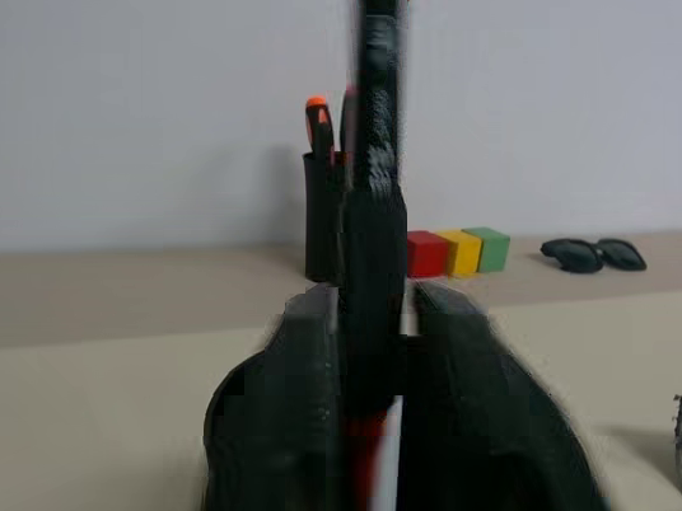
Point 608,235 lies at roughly 81.0cm from the camera.
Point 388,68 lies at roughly 8.9cm from the camera.
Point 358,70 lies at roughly 9.2cm from the camera.
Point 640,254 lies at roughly 71.6cm from the camera.
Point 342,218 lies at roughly 9.3cm from the camera.
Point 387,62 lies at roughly 8.9cm from the camera.
